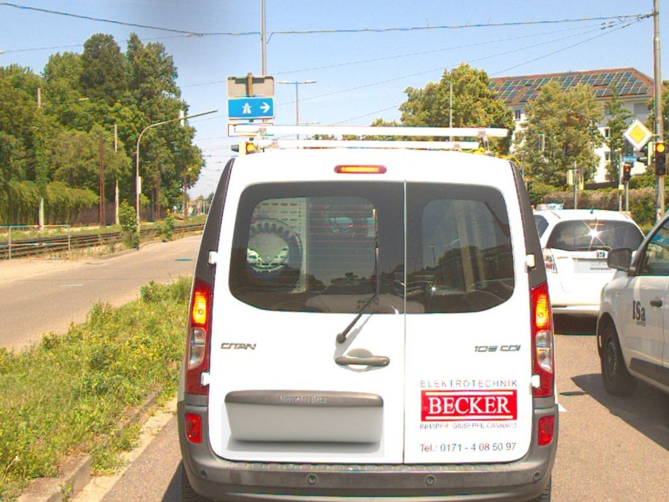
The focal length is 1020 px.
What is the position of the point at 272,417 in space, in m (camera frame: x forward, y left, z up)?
(4.33, 0.26, -0.66)

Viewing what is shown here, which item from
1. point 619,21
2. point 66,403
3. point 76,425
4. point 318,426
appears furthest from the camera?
point 619,21

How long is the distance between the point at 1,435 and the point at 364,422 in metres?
2.19

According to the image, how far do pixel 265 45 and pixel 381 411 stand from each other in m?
24.9

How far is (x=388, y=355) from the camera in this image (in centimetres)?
441

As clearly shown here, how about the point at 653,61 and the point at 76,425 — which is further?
the point at 653,61

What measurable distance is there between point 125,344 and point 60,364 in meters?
1.26

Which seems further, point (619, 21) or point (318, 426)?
point (619, 21)

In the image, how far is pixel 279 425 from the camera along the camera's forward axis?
434 cm

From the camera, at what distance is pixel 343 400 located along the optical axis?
170 inches

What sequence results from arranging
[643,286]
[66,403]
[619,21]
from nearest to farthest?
[66,403] < [643,286] < [619,21]

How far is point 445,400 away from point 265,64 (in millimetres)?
24746

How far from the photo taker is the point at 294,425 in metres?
4.30

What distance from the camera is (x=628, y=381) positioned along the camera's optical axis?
8516 millimetres

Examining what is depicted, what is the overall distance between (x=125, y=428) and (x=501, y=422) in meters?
3.10

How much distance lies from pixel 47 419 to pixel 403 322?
9.92 feet

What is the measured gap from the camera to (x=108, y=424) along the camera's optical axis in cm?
657

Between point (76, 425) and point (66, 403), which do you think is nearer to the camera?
point (76, 425)

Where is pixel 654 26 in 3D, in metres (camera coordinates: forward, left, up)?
(40.03, -12.73, 8.49)

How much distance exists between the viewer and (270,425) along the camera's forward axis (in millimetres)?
4325

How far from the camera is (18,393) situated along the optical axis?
24.3ft

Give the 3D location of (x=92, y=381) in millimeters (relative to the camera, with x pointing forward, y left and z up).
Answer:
(7223, 1684, -863)

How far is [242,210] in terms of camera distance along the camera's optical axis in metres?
4.47
